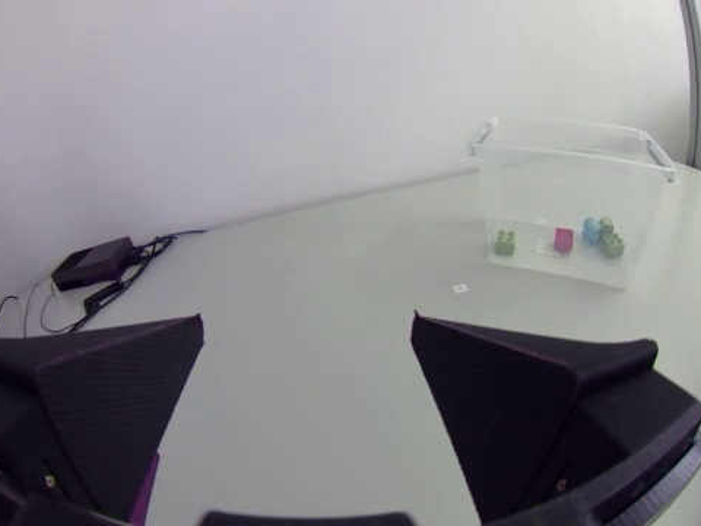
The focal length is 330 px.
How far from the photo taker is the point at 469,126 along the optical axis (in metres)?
0.696

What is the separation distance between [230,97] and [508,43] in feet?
2.165

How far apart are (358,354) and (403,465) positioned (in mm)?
147

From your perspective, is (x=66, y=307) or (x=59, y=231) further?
(x=59, y=231)

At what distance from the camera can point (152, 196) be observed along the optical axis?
69.5cm

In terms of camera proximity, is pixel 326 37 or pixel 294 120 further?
pixel 294 120

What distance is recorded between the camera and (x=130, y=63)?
514 millimetres

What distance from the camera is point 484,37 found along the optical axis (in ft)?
1.904

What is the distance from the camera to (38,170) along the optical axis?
58.9cm

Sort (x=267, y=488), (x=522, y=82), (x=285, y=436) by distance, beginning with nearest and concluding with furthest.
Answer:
(x=267, y=488) < (x=285, y=436) < (x=522, y=82)

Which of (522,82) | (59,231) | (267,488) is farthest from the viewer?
(59,231)

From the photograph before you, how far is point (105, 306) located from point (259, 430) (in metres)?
0.478

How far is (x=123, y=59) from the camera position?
0.503 metres

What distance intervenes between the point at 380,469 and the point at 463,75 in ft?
2.433

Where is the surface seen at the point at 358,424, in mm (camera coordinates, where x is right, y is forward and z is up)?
(12, 295, -156)

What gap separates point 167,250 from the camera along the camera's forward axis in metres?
0.703

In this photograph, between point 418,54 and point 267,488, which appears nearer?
point 267,488

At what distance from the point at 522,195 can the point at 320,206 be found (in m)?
0.468

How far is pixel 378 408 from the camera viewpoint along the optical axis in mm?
307

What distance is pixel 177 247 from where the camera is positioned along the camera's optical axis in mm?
704

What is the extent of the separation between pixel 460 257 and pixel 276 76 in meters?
0.502

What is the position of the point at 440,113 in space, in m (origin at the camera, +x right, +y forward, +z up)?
(0.211, 0.673, 0.330)

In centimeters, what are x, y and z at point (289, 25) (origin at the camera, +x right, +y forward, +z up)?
(-10.8, 53.7, 47.9)
